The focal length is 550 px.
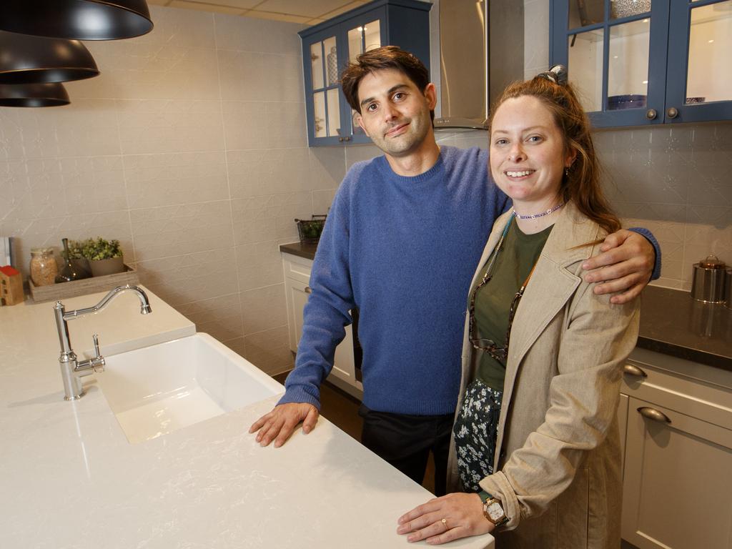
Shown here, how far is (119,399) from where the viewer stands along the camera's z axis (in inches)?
70.1

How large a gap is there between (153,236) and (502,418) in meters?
2.58

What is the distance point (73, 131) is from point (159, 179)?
0.48 metres

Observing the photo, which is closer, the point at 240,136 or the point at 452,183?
the point at 452,183

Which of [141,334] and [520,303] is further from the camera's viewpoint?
[141,334]

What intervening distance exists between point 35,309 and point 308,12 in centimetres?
223

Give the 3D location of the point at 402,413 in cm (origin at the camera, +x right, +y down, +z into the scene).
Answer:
(10, 36, 142)

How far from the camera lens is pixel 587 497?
3.49 ft

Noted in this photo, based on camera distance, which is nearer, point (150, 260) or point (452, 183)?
point (452, 183)

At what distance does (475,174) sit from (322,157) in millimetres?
2465

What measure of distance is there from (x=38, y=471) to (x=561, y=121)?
126 cm

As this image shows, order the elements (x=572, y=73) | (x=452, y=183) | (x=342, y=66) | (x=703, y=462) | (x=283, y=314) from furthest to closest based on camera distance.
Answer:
(x=283, y=314) > (x=342, y=66) > (x=572, y=73) > (x=703, y=462) > (x=452, y=183)

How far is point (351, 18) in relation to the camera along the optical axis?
9.71ft

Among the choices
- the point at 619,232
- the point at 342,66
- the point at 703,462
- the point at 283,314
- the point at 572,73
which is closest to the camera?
the point at 619,232

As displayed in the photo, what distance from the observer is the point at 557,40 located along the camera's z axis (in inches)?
78.9

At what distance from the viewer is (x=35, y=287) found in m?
2.55

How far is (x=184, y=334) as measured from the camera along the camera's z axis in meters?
2.00

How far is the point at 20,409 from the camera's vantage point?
1438 mm

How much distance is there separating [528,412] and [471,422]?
0.18 metres

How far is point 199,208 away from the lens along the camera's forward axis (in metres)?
3.25

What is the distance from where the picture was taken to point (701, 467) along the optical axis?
5.49 ft

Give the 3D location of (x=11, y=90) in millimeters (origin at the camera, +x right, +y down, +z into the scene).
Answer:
(-1167, -607, 1803)

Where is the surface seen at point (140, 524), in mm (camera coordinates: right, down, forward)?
(-390, 432, 945)
